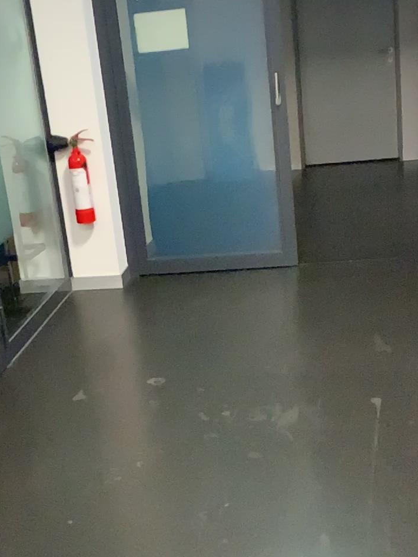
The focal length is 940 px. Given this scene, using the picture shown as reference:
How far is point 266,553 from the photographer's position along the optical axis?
2.74m

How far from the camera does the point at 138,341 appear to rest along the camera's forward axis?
457cm

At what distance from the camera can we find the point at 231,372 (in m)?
4.09

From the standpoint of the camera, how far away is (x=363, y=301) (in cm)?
480

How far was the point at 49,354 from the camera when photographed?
14.8 ft

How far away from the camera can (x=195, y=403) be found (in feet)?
12.5

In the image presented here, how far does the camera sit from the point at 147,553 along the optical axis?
2799 mm

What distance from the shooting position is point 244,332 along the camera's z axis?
4.55 m

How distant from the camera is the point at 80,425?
3.73 meters
